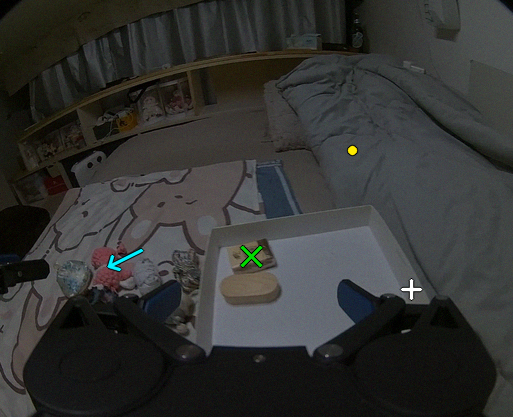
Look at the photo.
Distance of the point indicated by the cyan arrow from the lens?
about 39.8 cm
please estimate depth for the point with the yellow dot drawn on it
about 55.6 cm
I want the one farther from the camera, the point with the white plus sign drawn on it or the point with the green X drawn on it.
the point with the green X drawn on it
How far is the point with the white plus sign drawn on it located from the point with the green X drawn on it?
about 26.6 cm
